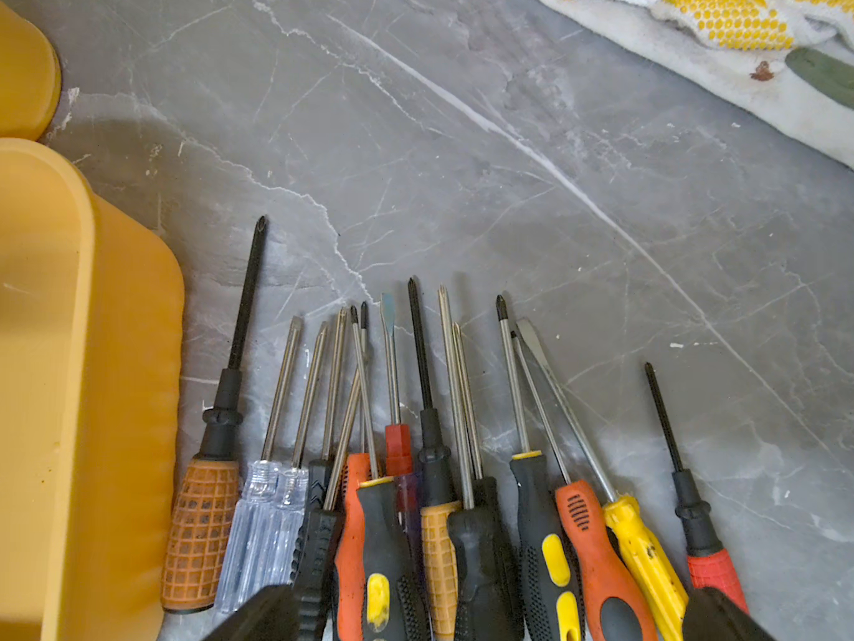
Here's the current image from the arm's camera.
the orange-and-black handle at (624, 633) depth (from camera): 17 centimeters
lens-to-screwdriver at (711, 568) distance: 18 centimeters
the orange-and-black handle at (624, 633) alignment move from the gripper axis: 6 centimeters to the right and 8 centimeters down
